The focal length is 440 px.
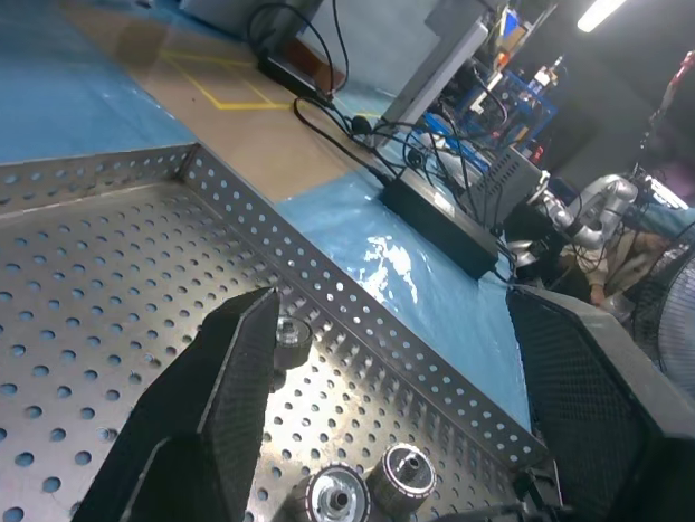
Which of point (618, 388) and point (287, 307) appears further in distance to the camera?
point (287, 307)

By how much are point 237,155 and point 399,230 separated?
0.865 feet

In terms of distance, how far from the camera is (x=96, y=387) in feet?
0.682

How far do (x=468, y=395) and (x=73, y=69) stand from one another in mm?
463

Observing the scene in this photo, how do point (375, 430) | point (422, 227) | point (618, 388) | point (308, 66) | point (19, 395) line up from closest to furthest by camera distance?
point (618, 388), point (19, 395), point (375, 430), point (422, 227), point (308, 66)

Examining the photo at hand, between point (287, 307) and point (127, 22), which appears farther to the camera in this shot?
point (127, 22)

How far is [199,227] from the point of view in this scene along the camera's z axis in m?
0.350

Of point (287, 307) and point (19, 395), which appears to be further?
point (287, 307)

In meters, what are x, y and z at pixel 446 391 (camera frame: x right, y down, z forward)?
(0.084, 0.111, 0.372)

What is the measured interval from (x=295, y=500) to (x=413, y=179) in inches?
22.56

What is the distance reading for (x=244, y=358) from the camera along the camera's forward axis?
80 millimetres

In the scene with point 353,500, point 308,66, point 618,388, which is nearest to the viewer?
point 618,388

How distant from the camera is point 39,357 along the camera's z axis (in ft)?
0.661

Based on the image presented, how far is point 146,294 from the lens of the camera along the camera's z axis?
268mm

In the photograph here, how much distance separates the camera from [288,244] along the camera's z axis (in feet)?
1.233

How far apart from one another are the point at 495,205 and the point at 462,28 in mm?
418

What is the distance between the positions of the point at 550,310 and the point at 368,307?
29.0 cm

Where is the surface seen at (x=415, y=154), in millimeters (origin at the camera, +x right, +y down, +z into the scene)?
(153, -241, 994)

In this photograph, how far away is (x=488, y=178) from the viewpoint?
101.7cm

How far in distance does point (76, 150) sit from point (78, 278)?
13.4 cm

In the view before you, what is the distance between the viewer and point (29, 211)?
256mm

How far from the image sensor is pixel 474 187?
1.037 meters

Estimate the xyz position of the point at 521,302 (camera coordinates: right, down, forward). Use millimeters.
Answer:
(40, 10, 100)
